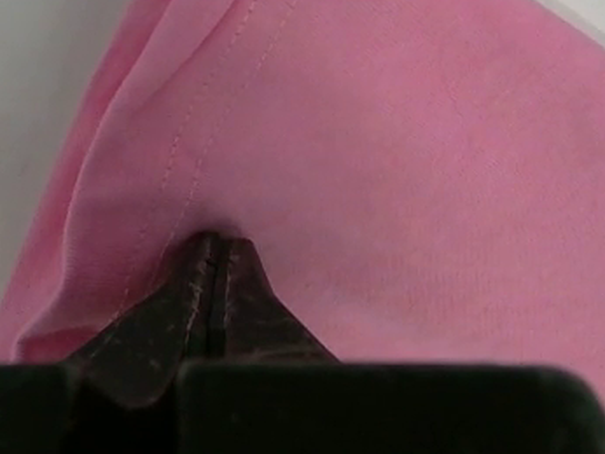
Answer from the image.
- pixel column 542, row 290 depth from viewpoint (inches): 6.5
- camera depth of pixel column 532, row 95 (inches): 5.7
- depth of pixel column 154, row 262 (inches): 6.0
- pixel column 83, row 282 range from camera (inches): 5.9
- closest to lens, pixel column 291, row 325 or pixel column 9, row 357: pixel column 291, row 325
